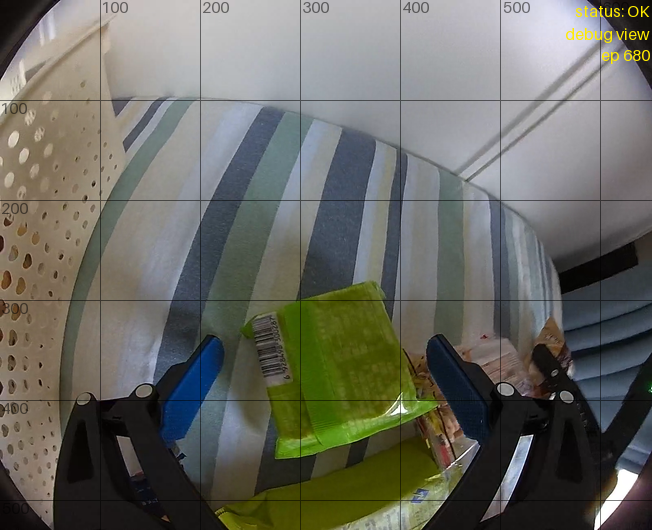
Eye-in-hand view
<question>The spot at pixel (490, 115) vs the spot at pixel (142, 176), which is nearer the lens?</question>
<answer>The spot at pixel (142, 176).</answer>
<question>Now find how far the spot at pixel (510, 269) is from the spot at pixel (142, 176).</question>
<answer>0.294 metres.</answer>
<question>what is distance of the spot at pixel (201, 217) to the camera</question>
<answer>0.117 metres.</answer>
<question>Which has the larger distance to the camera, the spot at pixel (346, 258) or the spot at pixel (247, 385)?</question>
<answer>The spot at pixel (346, 258).</answer>
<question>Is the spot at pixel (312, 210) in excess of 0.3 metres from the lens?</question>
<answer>Nope.</answer>
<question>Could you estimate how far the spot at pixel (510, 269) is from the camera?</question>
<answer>0.185 metres.</answer>
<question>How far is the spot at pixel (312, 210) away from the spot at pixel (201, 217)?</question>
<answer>0.061 metres.</answer>
